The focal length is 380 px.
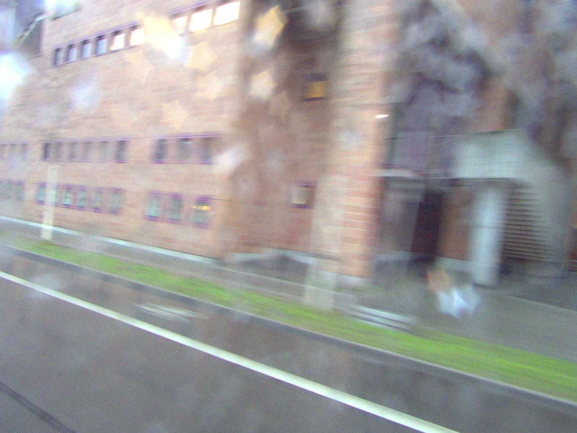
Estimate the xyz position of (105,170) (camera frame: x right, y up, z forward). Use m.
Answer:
(-7.48, 1.81, 15.49)

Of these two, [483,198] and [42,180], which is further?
[42,180]

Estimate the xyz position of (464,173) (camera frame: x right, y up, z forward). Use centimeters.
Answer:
(592, 139, 1300)

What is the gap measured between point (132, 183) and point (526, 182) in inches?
548

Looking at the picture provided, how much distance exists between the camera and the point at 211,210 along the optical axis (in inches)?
481

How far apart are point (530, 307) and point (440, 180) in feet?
20.1

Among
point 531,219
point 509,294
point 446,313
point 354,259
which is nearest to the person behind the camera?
point 446,313

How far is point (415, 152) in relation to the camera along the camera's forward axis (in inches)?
265

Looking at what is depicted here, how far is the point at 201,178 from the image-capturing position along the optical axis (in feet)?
41.1

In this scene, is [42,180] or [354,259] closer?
[354,259]

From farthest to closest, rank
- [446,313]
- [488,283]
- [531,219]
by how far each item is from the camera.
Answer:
[531,219], [488,283], [446,313]

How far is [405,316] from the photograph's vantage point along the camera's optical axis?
6.64 m

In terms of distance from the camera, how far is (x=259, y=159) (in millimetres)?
13332

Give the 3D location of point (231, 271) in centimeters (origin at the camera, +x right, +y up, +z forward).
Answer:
(-171, -158, 1130)

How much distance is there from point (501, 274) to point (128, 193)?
15.9 m

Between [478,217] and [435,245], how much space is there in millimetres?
4988

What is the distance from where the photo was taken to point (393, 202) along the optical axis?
17.3 m

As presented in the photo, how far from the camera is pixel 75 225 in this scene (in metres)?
16.4

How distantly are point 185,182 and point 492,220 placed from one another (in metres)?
10.4

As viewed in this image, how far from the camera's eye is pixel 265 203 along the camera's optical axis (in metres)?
13.8

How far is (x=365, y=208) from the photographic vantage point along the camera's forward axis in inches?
394

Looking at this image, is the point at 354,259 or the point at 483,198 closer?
the point at 354,259

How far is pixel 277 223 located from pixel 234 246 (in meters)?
2.57
